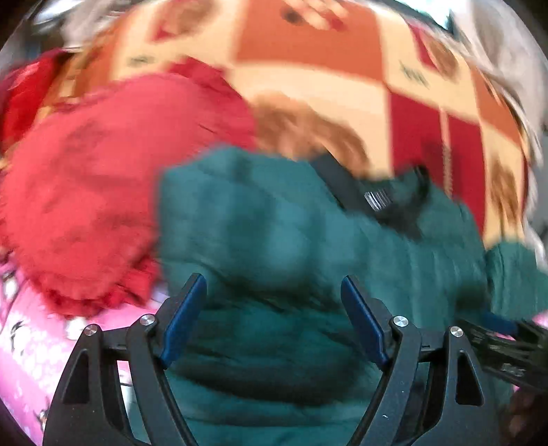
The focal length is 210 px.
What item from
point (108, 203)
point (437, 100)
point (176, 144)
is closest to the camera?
point (108, 203)

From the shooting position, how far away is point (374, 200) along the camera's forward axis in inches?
8.97

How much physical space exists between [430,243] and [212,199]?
26.4 centimetres

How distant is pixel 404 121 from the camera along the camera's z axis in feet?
0.916

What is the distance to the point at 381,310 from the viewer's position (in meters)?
0.081

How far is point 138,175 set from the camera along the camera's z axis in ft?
0.632

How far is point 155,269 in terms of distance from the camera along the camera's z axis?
0.203m

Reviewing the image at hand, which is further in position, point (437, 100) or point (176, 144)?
point (437, 100)

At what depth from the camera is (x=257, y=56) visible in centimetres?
26.9

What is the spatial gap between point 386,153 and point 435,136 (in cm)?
12.3

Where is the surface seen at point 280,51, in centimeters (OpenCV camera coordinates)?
(1.1, -27.5, 26.4)

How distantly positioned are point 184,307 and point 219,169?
0.140 meters

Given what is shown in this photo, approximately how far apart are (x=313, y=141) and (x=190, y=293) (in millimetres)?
259

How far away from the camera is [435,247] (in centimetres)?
22.4

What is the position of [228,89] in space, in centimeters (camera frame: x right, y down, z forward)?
(-7.1, -20.7, 28.3)

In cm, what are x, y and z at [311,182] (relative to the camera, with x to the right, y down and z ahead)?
(4.1, -4.4, 22.8)

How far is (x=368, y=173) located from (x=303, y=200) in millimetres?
137

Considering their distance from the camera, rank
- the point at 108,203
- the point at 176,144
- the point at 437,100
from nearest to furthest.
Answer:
1. the point at 108,203
2. the point at 176,144
3. the point at 437,100

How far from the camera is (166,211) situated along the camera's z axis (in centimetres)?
16.7

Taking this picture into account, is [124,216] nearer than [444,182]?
Yes

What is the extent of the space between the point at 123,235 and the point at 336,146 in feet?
0.953

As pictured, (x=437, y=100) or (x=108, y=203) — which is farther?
(x=437, y=100)

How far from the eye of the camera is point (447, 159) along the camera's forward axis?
0.285 m
